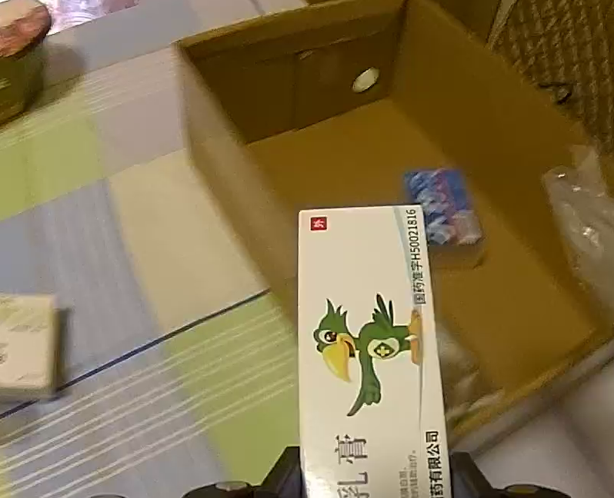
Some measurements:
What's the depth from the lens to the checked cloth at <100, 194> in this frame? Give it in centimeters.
~49.0 cm
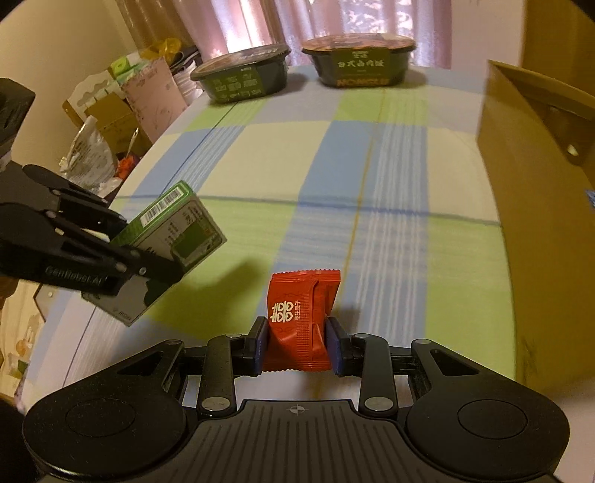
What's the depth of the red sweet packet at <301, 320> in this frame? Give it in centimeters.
~12.1 cm
